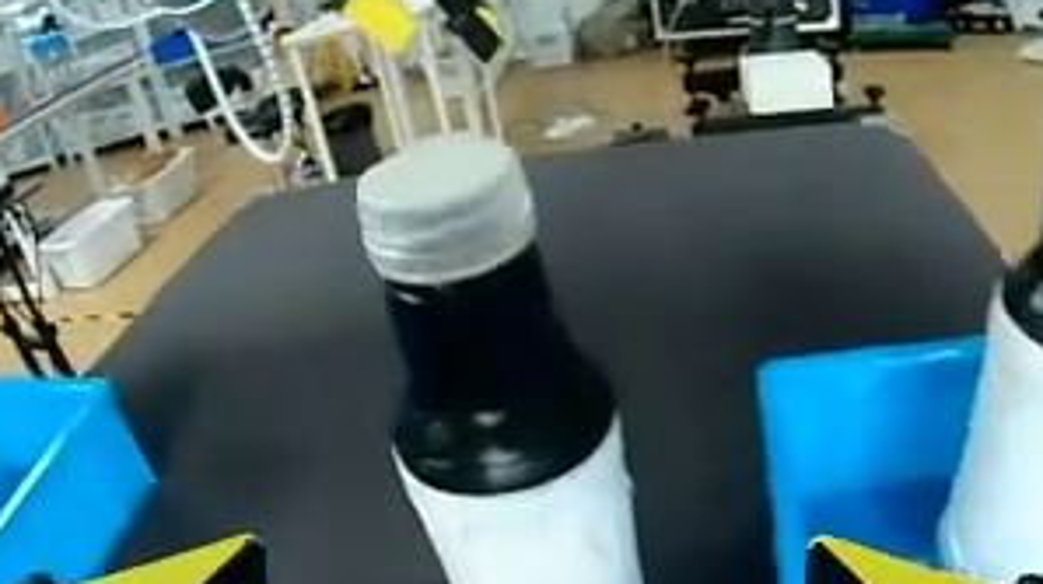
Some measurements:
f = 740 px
Ignore everything else; how wide is the cap located at 449,201? Answer: approx. 39 millimetres
Out of the bottle located at 505,435 and the cap located at 449,201, which is closer in? Answer: the cap
